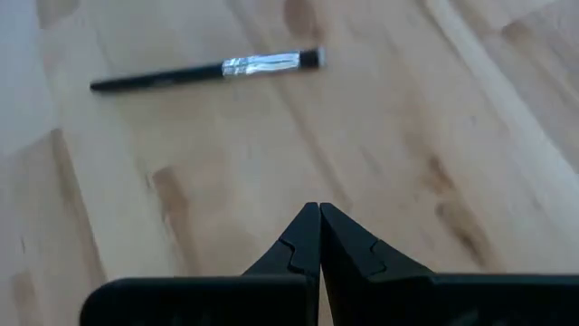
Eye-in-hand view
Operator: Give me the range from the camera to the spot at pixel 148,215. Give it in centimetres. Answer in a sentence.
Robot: It's roughly 15.5 cm from the lens.
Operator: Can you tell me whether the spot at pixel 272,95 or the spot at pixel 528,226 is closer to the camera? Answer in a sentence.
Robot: The spot at pixel 528,226 sits closer.
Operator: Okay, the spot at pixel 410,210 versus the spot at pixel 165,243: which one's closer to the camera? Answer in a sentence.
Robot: That would be the spot at pixel 410,210.
